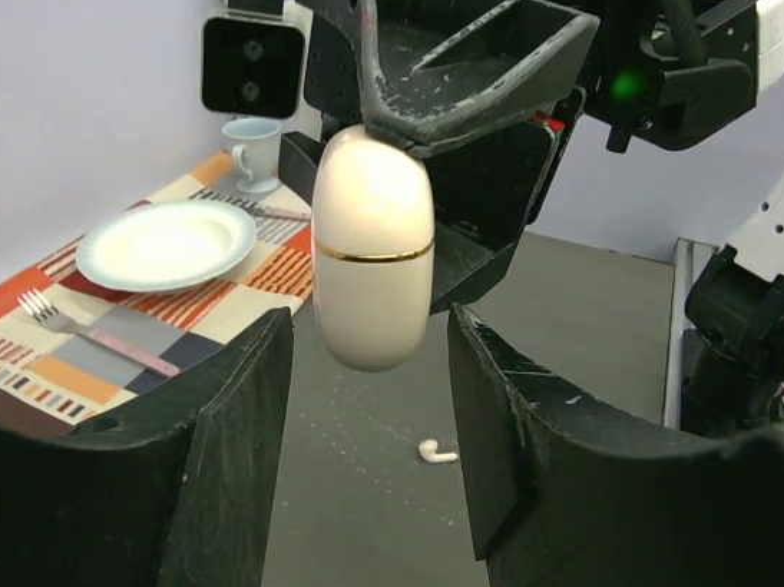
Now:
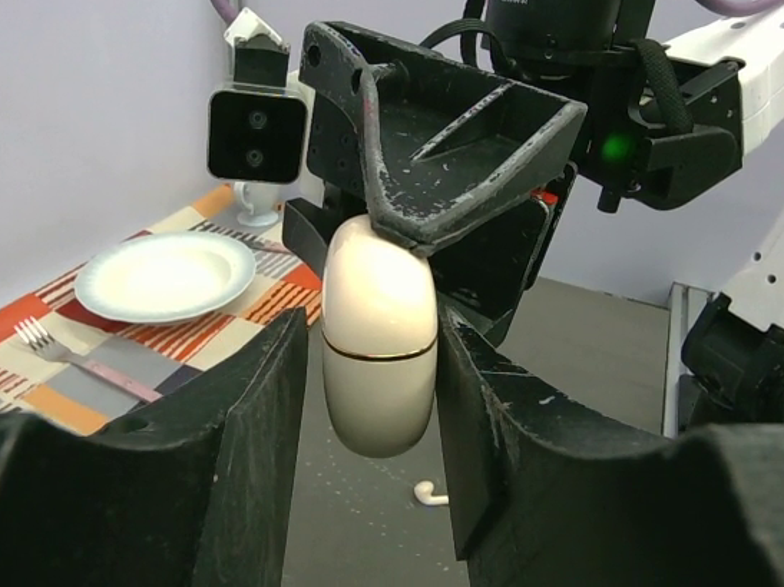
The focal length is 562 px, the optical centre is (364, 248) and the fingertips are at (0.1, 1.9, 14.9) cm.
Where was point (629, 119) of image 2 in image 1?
[641, 52]
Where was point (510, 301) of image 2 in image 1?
[512, 234]
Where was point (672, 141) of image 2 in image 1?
[686, 73]
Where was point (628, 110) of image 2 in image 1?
[640, 43]
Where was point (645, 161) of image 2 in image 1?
[657, 95]
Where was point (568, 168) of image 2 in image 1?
[576, 92]
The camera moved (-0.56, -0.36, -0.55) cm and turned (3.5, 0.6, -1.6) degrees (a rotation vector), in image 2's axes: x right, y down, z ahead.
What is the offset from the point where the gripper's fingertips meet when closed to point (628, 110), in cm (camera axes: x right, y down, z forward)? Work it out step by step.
In image 1: (640, 43)
Lens distortion: too large to triangulate
Estimated depth ≈ 25.2 cm
Right of the camera ≈ 12.0 cm
Down from the camera ≈ -6.2 cm
Offset = (right, down, depth) − fingertips = (12.0, -6.2, 25.2) − (0.1, 1.9, 14.9) = (11.9, -8.1, 10.3) cm
Between the fingers? no
